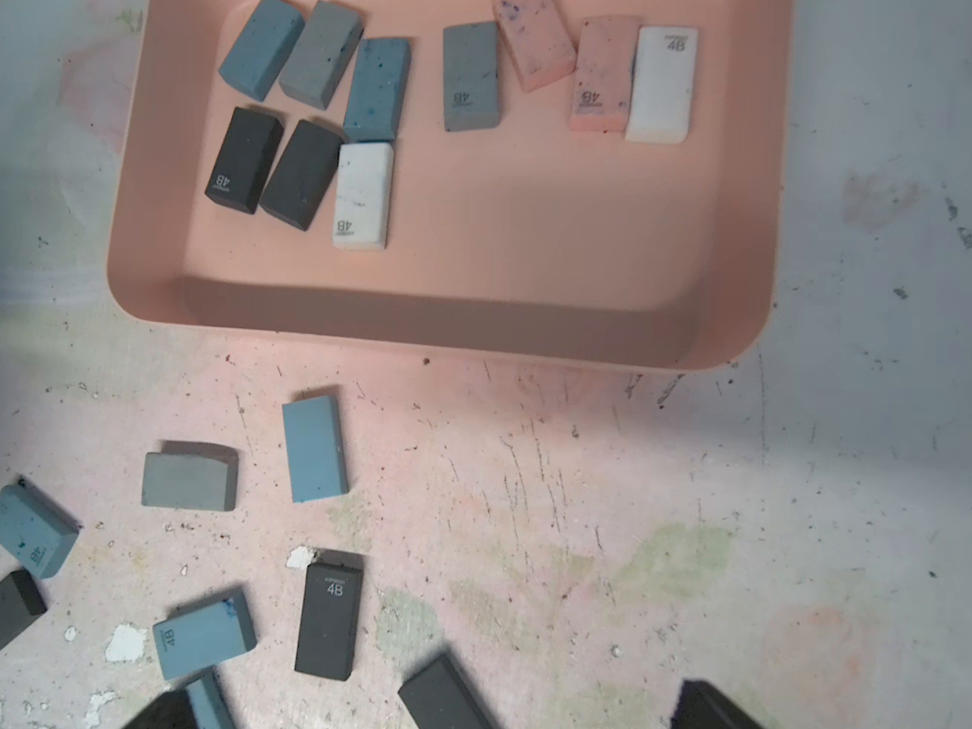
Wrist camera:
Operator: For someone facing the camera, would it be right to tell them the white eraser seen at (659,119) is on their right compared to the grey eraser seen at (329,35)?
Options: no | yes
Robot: no
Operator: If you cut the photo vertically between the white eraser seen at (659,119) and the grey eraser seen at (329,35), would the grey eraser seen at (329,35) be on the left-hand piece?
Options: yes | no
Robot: yes
